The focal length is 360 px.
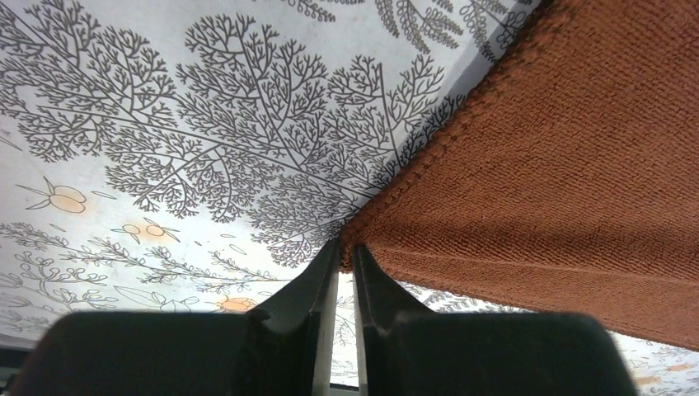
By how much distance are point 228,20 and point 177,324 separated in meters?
0.076

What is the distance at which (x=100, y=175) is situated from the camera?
0.390 ft

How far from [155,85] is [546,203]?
0.431 ft

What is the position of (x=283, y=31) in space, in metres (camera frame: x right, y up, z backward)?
(-0.017, 0.042, -0.087)

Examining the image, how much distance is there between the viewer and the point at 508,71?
0.091m

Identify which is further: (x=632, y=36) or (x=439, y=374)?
(x=632, y=36)

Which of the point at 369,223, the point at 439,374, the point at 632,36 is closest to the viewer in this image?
the point at 439,374

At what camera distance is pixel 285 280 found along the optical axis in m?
0.171

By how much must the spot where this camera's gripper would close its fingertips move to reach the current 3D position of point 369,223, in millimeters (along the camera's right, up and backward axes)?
(10, 11, 15)

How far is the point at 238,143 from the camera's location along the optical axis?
0.111 metres

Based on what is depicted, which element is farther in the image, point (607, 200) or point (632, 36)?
point (607, 200)

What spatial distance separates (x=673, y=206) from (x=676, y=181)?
0.045 feet

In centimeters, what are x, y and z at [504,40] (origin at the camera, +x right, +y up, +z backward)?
(3.9, 4.1, -9.0)

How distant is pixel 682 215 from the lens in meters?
0.132

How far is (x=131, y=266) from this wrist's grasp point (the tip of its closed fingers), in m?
0.098

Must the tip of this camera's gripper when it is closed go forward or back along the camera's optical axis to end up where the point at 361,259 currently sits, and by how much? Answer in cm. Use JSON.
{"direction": "back", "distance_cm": 3.2}

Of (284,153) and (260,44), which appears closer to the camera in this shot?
(260,44)

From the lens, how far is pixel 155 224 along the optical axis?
138mm

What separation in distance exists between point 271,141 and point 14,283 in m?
0.158

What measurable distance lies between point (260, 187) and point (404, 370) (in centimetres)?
10.0

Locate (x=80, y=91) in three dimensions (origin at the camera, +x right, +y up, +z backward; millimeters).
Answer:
(-74, 30, -96)

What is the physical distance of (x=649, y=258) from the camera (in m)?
0.142

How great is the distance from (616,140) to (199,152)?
0.427 feet

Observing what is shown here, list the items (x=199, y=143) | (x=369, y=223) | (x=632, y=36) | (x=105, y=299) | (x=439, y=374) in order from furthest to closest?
(x=105, y=299) → (x=369, y=223) → (x=199, y=143) → (x=632, y=36) → (x=439, y=374)

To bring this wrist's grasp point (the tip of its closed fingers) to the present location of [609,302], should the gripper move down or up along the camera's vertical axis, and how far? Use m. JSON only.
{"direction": "down", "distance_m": 0.034}

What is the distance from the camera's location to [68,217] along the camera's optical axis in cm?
13.4

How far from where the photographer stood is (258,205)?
132mm
